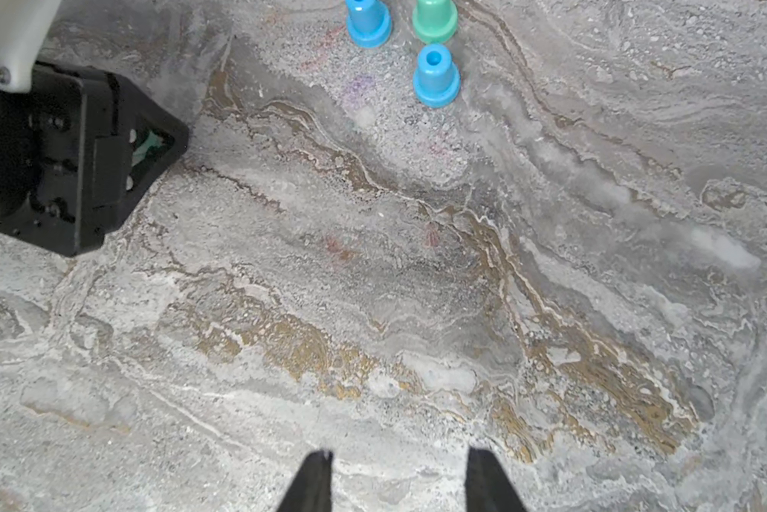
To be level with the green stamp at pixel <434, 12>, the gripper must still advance 21.8 cm.
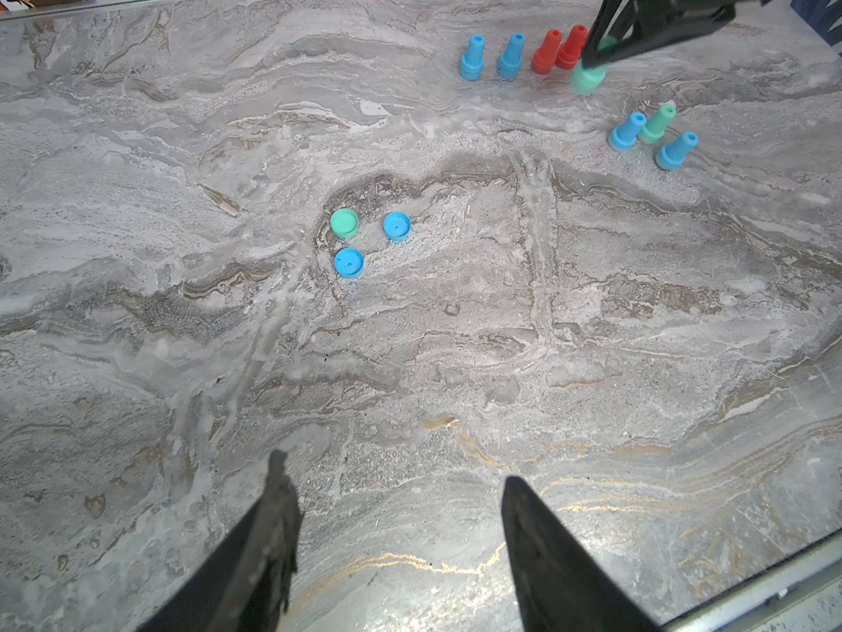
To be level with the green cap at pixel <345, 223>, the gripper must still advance 27.1 cm.
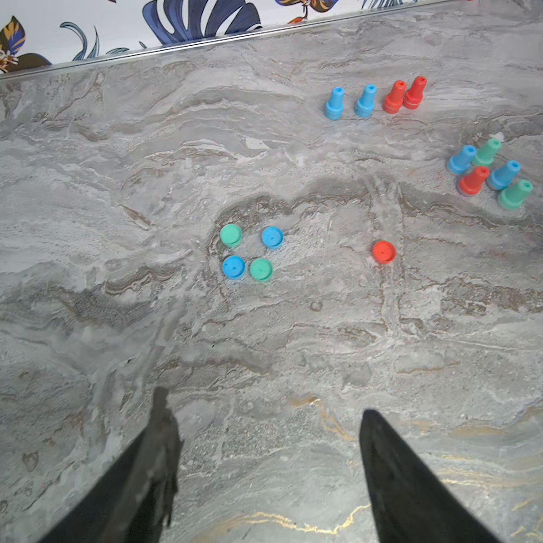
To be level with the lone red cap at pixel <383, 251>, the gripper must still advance 26.3 cm.
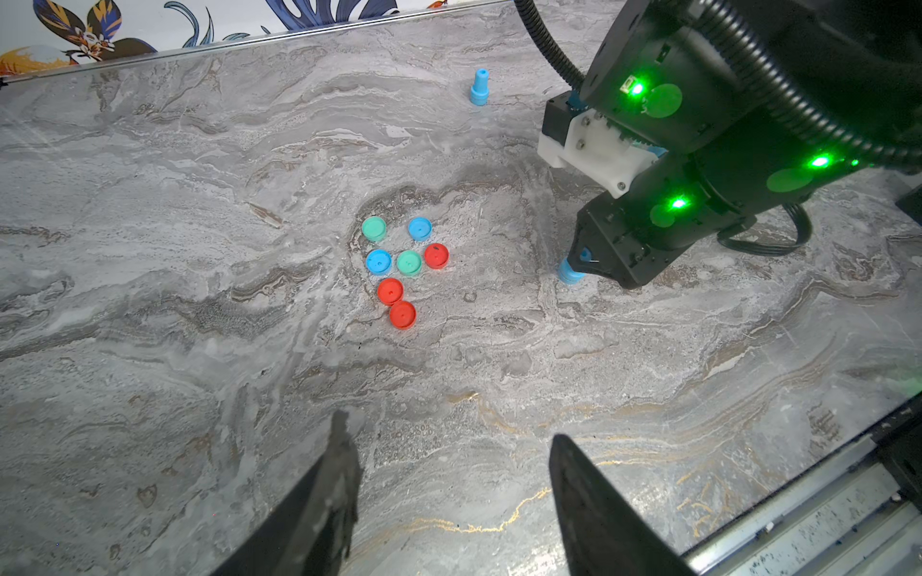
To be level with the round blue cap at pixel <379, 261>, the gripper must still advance 24.5 cm.
